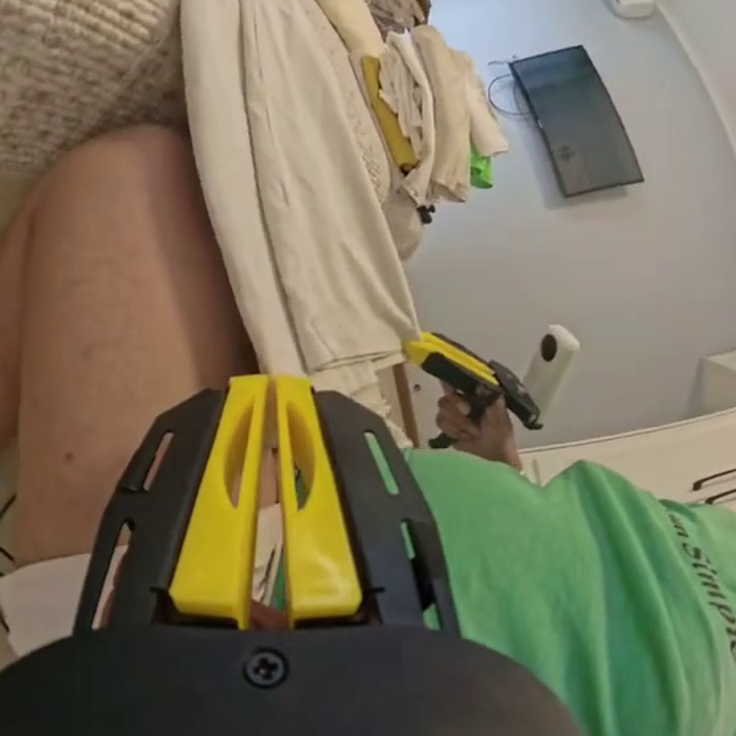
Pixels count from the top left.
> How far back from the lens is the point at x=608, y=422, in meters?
2.188 meters.
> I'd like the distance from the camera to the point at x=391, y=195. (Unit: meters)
0.712 meters.
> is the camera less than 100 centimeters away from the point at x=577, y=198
No.
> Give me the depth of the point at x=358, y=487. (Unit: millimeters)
83 millimeters.
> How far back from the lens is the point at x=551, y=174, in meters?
2.053 meters.
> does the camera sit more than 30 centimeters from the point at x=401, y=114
Yes.
